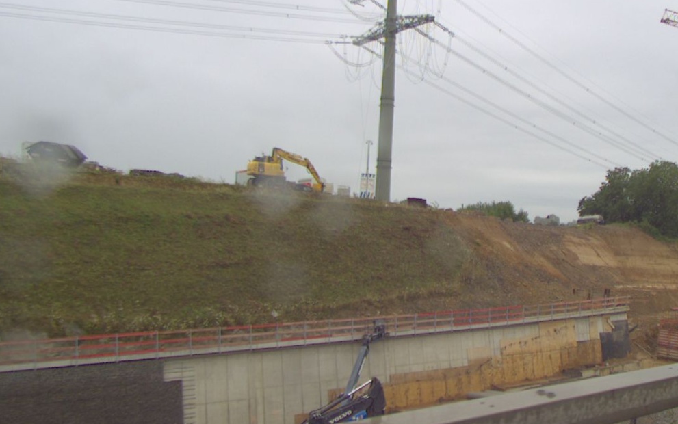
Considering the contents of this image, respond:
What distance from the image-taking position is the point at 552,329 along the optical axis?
5614cm

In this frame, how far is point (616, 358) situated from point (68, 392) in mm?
46721

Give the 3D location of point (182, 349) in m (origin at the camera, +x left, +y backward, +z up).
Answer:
(8.53, -38.69, -7.35)

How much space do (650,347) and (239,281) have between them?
50.0 metres

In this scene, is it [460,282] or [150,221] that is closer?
[150,221]

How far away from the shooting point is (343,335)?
44134mm

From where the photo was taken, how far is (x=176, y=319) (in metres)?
42.3

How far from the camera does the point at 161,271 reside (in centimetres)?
4613

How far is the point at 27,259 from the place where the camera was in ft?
142

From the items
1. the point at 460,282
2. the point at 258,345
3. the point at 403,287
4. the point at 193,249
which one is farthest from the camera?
the point at 460,282

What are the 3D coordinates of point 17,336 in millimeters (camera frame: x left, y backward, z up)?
(16895, -38431, -6475)

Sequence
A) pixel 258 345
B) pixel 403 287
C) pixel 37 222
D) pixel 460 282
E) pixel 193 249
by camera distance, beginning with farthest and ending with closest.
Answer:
pixel 460 282 > pixel 403 287 > pixel 193 249 > pixel 37 222 > pixel 258 345

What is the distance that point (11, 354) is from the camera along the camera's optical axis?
124 feet

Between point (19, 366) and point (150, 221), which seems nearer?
point (19, 366)

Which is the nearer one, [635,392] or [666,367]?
[635,392]

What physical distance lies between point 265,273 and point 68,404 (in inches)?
681

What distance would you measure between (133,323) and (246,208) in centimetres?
1745

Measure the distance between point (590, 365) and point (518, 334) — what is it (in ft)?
28.6

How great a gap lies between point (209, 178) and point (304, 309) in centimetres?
1992

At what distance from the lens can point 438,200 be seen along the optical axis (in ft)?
229

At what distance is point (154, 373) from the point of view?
3793cm

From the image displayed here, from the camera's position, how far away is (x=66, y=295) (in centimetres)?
4163

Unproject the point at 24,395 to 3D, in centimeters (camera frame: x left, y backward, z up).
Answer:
(1502, -3471, -864)
